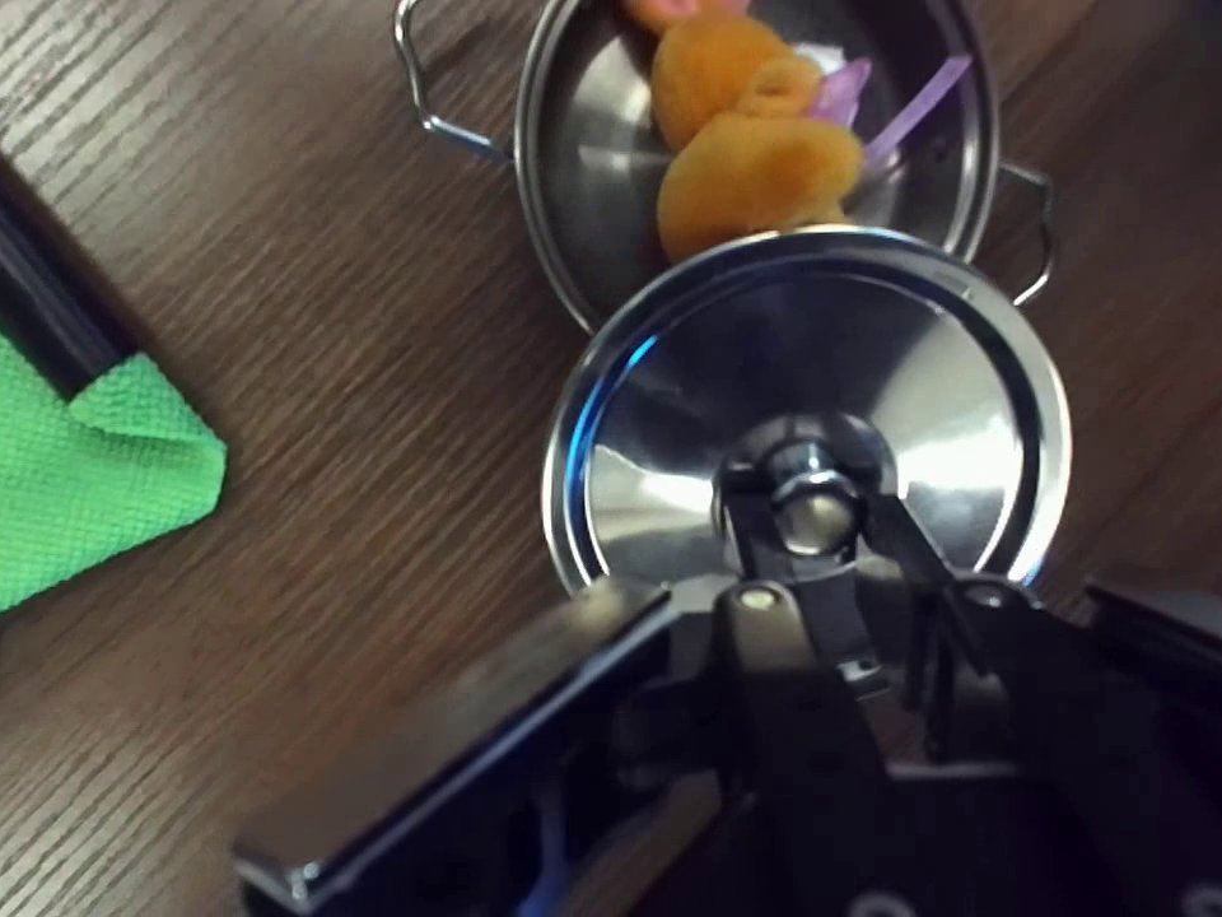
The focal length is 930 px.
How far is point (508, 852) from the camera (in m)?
0.09
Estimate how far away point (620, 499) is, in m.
0.18
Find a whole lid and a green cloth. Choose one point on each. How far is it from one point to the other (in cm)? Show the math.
Whole lid: at (815, 322), depth ≈ 16.9 cm
Green cloth: at (17, 482), depth ≈ 18.5 cm
Gap across the image ≈ 15.8 cm
Depth gap = 18.5 − 16.9 = 1.6 cm
Distance = √(gap across the image² + depth gap²) = √(15.8² + 1.6²) = 15.9 cm
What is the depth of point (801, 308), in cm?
16.8
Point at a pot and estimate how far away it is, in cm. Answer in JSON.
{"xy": [588, 157], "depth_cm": 20.3}
